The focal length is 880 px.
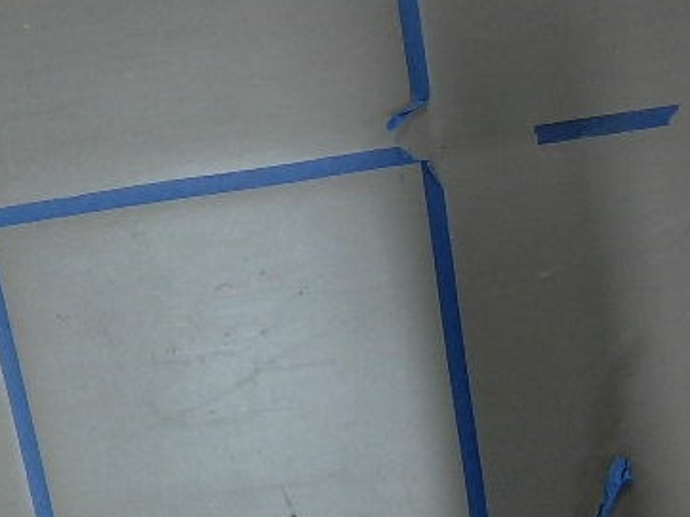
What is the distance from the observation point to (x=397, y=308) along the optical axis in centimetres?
47.7

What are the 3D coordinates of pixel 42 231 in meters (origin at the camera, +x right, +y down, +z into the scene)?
(-0.160, -0.014, 0.476)

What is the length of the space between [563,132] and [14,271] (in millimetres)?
301

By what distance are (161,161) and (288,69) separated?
8.3 centimetres

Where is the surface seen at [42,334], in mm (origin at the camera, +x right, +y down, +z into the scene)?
(-164, 41, 488)

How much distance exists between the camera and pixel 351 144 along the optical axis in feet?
1.505

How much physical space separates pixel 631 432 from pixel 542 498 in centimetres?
6.3

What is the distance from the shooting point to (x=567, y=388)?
48.4cm

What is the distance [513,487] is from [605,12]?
263 mm

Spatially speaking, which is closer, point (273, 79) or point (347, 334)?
point (273, 79)

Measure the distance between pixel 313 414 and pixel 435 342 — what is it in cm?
7.9

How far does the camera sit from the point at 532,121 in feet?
1.484

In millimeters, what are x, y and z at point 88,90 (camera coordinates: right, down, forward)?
(-132, -87, 458)

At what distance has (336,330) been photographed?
0.482 metres

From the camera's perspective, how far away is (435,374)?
1.591 feet

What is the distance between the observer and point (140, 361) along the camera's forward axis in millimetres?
490

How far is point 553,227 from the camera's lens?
0.464 meters

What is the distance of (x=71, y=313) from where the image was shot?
48.5cm

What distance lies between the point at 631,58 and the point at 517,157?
77 millimetres

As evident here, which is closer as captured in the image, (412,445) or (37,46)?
(37,46)

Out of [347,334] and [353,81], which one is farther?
[347,334]
